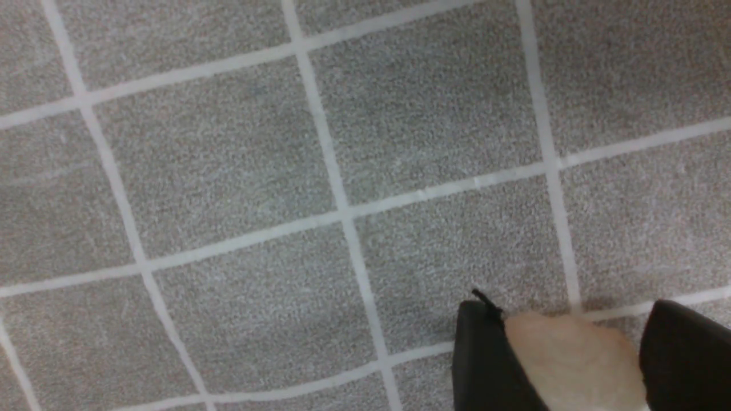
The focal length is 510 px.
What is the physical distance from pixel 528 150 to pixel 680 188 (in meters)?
0.034

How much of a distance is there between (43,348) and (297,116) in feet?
0.273

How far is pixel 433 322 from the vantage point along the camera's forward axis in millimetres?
120

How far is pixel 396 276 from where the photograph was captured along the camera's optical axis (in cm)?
11.8

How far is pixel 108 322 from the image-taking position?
0.122 metres

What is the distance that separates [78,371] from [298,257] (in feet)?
0.200

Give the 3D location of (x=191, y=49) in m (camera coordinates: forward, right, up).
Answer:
(0.109, -0.037, 0.034)

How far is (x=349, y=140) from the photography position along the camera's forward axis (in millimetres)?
112

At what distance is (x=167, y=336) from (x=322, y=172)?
0.054 m

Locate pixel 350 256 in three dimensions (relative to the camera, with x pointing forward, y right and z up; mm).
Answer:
(117, -4, -10)

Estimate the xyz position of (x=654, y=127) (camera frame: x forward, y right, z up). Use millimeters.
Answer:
(110, 60, 18)

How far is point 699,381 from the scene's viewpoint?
94mm

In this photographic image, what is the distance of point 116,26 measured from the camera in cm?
10.9

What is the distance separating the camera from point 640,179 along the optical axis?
112 millimetres

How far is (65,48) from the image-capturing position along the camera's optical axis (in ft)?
0.360

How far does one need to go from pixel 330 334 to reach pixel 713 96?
9.8 cm

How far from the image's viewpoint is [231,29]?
10.8 centimetres

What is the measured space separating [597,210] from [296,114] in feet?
0.227
